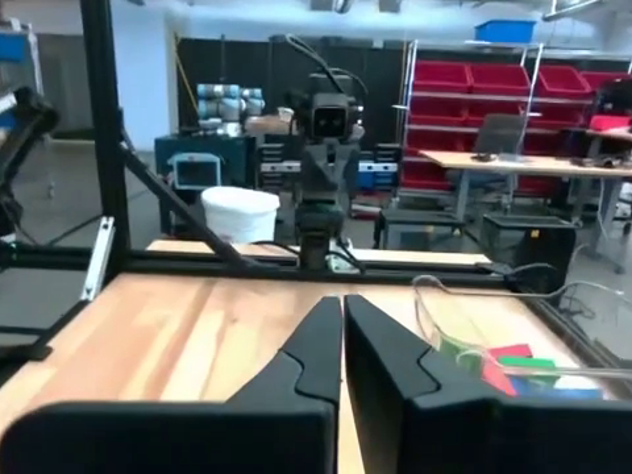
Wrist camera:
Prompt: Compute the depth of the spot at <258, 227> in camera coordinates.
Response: That's 2.21 m.

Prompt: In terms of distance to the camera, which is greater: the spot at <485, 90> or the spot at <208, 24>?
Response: That would be the spot at <208, 24>.

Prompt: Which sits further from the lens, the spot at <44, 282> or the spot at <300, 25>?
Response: The spot at <300, 25> is the farther one.

